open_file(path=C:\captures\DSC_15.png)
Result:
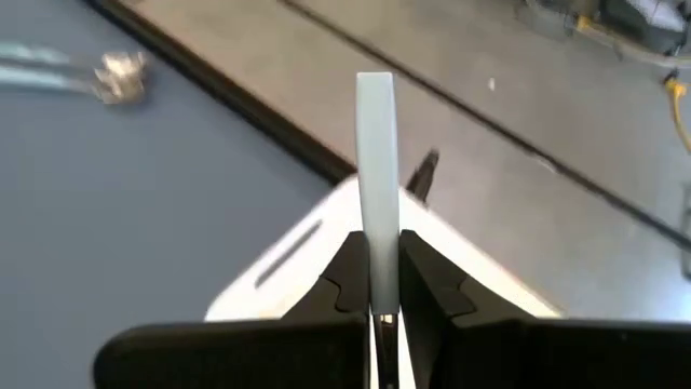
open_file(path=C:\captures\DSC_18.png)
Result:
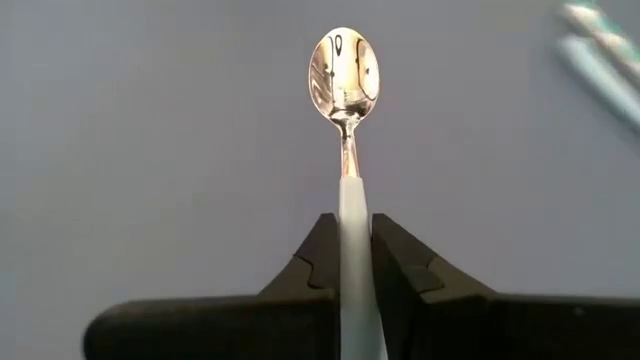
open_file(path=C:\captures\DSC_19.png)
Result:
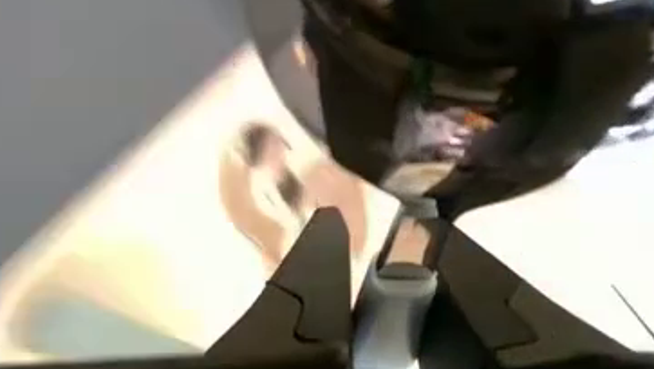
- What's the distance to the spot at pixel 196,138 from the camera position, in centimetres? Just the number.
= 21.9
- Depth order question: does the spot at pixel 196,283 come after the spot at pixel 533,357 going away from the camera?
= Yes.
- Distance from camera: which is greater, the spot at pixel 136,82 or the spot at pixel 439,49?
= spot at pixel 136,82
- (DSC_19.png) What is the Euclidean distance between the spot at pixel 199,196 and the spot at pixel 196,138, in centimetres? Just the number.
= 2.2
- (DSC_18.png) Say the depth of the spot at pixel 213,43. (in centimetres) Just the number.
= 24.8
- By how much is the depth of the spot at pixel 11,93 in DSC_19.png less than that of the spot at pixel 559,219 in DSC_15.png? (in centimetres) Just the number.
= 124.3
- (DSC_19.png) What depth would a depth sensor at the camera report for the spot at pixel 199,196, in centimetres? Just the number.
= 21.8
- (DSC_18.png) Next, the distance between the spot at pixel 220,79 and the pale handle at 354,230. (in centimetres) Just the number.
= 18.2
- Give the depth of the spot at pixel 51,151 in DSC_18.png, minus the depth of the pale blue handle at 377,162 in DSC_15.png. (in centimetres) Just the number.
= 10.7
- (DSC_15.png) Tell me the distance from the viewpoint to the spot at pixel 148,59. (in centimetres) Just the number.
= 34.6
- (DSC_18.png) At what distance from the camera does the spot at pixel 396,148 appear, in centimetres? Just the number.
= 22.4
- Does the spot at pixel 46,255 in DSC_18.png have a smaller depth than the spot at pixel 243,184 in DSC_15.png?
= Yes.
